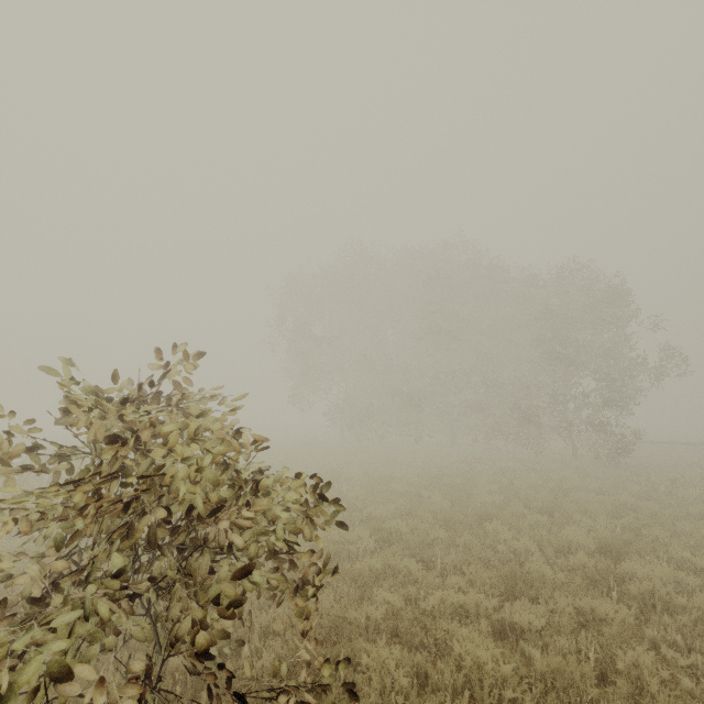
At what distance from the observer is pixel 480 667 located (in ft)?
13.3

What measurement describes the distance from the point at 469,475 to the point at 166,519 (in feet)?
50.8

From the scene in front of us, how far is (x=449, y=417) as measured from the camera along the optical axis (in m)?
25.9

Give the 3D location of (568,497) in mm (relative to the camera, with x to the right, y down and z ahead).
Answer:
(7465, 5033, 12156)

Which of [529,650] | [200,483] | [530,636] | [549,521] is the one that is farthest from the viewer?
[549,521]

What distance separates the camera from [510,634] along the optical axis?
5.18m

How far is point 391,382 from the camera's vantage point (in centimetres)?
2856

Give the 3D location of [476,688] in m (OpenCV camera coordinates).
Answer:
(1.42, 3.83, 4.01)

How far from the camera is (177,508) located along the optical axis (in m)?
3.28

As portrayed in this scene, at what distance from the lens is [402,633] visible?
5234 millimetres

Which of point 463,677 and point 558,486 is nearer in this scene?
point 463,677

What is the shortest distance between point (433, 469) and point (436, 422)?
6.54m

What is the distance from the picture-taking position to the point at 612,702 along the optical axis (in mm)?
3701

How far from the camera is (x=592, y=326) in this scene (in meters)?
20.3

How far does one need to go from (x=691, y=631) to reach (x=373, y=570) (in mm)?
4735

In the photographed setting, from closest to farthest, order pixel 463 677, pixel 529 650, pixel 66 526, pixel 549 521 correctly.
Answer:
pixel 66 526 → pixel 463 677 → pixel 529 650 → pixel 549 521

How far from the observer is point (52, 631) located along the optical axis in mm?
2467

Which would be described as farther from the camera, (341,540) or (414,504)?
(414,504)

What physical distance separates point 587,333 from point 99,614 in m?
22.0

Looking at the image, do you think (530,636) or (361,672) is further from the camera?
(530,636)

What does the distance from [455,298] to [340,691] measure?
23388 millimetres

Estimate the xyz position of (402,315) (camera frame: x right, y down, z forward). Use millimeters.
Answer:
(4295, -3162, 30203)
